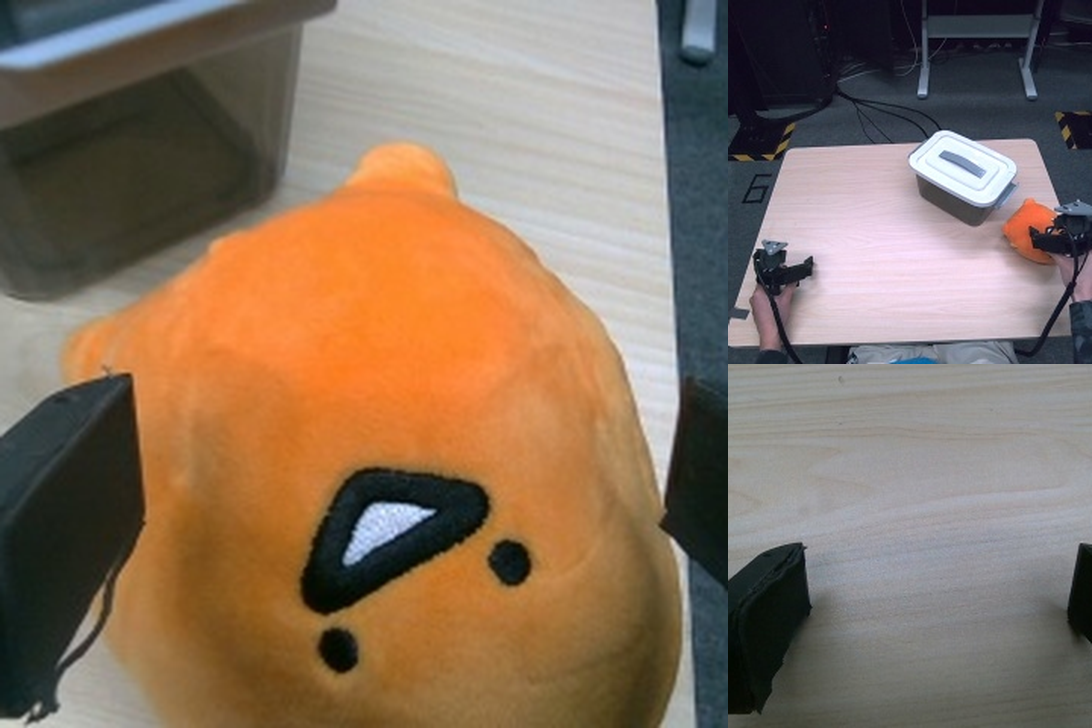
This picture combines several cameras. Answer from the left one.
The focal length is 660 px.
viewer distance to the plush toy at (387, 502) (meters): 0.09
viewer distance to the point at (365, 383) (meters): 0.09
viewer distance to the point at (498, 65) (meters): 0.34
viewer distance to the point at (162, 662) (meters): 0.10
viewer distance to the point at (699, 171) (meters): 1.25
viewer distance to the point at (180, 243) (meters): 0.25
